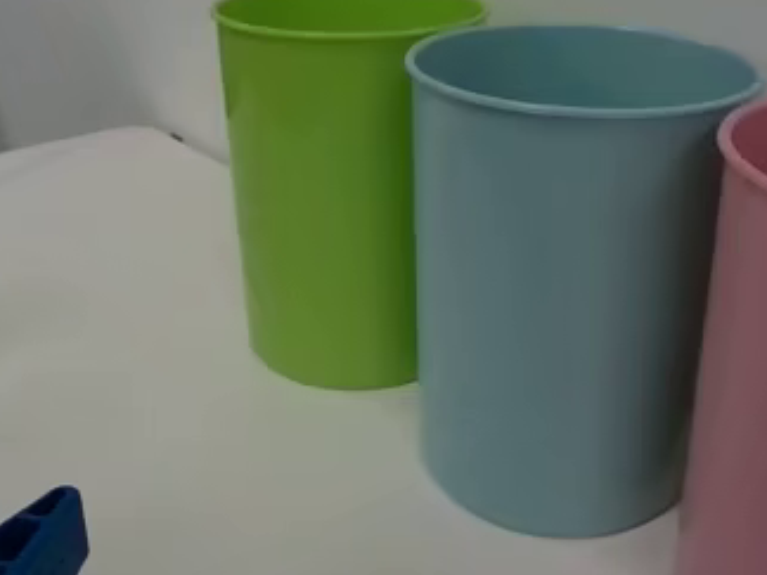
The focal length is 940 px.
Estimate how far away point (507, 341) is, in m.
0.423
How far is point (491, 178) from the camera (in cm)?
39.1
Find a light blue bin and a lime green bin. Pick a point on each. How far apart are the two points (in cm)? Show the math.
Light blue bin: at (566, 221), depth ≈ 38.5 cm
Lime green bin: at (318, 105), depth ≈ 49.4 cm
Gap in the image plane ≈ 13.2 cm
Depth gap = 49.4 − 38.5 = 10.9 cm
Distance = √(gap in the image plane² + depth gap²) = √(13.2² + 10.9²) = 17.1 cm
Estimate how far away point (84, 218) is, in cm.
81.0
